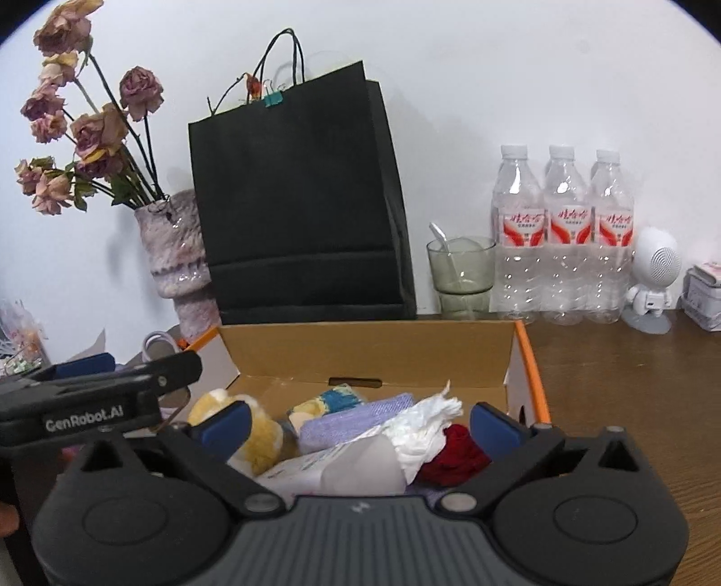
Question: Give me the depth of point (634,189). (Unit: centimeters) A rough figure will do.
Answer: ~32 centimeters

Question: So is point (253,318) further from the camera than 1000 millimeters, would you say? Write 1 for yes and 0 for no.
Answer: 0

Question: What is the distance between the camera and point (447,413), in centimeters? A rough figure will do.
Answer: ~20 centimeters

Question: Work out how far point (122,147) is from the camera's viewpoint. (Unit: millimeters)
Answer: ~318 millimeters

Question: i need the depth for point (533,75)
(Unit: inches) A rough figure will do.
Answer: ~12 inches

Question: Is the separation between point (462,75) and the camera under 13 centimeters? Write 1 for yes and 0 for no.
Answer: 0

